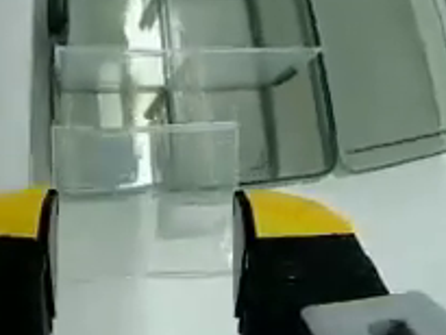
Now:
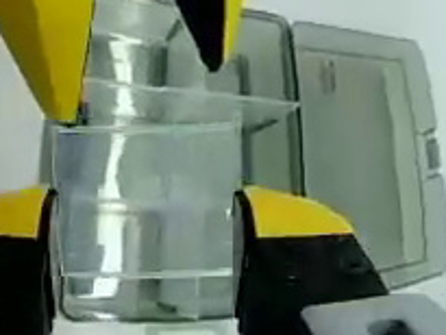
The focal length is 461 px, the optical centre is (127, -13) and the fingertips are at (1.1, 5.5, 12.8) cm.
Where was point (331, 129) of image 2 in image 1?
out of view
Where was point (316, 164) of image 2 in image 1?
[328, 19]
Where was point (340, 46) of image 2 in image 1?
out of view
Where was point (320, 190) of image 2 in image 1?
[338, 52]
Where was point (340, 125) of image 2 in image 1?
out of view
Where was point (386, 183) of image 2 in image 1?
[409, 45]
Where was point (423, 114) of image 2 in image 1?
out of view
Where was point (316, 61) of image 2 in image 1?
out of view
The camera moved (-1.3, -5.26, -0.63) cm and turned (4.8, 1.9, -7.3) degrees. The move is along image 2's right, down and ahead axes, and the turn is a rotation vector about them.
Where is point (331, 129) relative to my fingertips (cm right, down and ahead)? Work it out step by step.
In image 1: out of view, so can't triangulate
Depth ≈ 25.5 cm
Right of the camera ≈ 12.6 cm
Down from the camera ≈ 8.8 cm
From the fingertips = (right, down, depth) - fingertips = (12.6, 8.8, 25.5) - (1.1, 5.5, 12.8) = (11.5, 3.3, 12.7) cm
Would the fingertips close on that exact spot? no
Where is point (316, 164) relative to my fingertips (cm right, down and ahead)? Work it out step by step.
In image 1: (328, 19)
Lens distortion: too large to triangulate
Depth ≈ 24.5 cm
Right of the camera ≈ 11.3 cm
Down from the camera ≈ 10.6 cm
From the fingertips = (right, down, depth) - fingertips = (11.3, 10.6, 24.5) - (1.1, 5.5, 12.8) = (10.2, 5.1, 11.7) cm
Would the fingertips close on that exact spot? no
